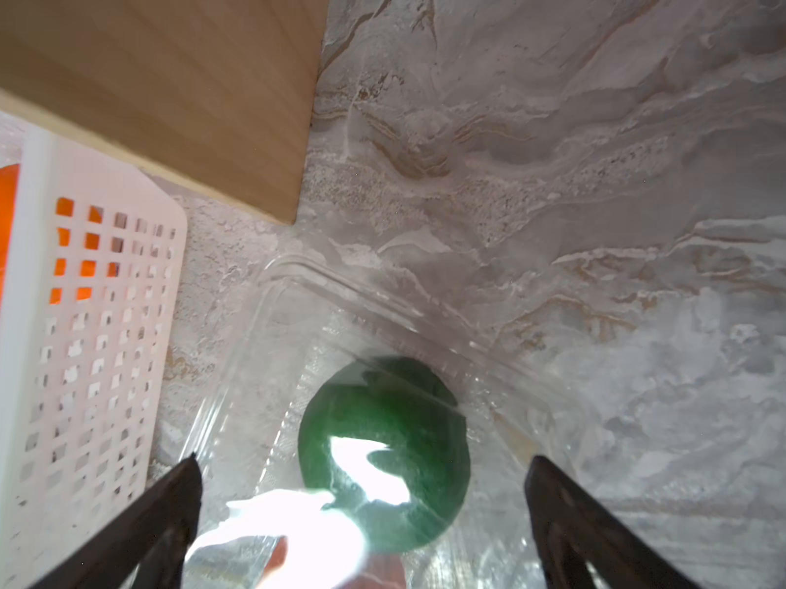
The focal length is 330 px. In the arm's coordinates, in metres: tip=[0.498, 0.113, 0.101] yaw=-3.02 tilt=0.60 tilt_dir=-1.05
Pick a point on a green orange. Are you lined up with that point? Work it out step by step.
Green orange: at (423, 408)
Spot straight below the gripper: (378, 446)
Gap right in the picture ≈ 0.016 m
Gap up in the picture ≈ 0.012 m
Picture right, in the arm's axes = (cos(yaw), sin(yaw)) = (cos(-3.02), sin(-3.02)) = (-0.993, -0.121)
Picture up, in the arm's axes = (-sin(yaw), cos(yaw)) = (0.121, -0.993)
Move = gap right × picture right + gap up × picture up = 0.016 × (-0.993, -0.121) + 0.012 × (0.121, -0.993) = (-0.014, -0.014) m
Goal = tip + move = (0.498, 0.113) + (-0.014, -0.014) = (0.484, 0.099) m
Length of the move = √((-0.014)² + (-0.014)²) = 0.01980 m
Lined up (within 0.02 m)? 0.01980 < 0.02, so yes
